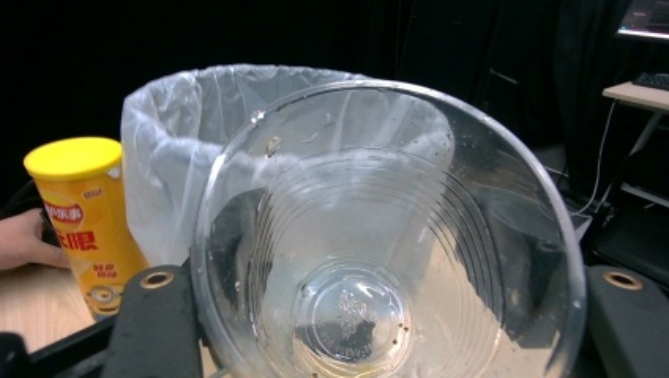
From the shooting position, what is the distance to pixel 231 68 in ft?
1.12

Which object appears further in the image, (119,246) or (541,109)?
(541,109)

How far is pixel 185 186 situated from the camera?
18.6cm

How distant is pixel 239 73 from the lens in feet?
1.13

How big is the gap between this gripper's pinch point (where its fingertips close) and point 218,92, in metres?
0.27

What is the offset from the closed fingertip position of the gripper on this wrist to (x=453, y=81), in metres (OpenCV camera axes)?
(0.552, -0.511, 1.488)

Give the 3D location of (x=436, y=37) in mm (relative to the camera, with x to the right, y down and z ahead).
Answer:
(463, -686, 1541)

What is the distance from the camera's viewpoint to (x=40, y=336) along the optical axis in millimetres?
366

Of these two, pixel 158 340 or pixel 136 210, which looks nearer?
pixel 158 340

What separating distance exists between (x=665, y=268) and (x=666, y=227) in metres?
0.25

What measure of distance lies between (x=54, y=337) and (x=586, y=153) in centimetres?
231.1

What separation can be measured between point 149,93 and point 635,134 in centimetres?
209.8

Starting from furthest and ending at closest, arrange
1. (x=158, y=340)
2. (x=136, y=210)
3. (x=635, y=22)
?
(x=635, y=22), (x=136, y=210), (x=158, y=340)

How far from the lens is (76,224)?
0.29 m

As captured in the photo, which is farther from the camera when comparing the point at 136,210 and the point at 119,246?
the point at 119,246

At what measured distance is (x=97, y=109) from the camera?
0.78 meters

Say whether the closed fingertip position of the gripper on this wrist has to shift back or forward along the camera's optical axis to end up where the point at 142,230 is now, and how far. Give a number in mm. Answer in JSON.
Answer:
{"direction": "forward", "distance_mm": 100}

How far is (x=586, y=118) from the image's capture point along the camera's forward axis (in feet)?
6.01

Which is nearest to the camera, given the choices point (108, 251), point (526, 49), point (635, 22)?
point (108, 251)

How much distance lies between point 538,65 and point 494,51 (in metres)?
0.65

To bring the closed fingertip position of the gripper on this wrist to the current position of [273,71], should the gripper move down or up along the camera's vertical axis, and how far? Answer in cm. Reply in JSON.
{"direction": "up", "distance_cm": 12.9}

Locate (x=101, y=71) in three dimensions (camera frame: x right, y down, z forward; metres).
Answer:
(-0.522, -0.264, 0.765)

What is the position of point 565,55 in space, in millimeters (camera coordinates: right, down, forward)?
(1249, -717, 1832)

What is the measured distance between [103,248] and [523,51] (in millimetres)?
2020

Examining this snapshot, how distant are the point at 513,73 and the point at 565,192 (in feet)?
2.64

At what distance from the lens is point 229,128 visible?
1.141 feet

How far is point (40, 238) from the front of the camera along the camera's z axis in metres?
0.41
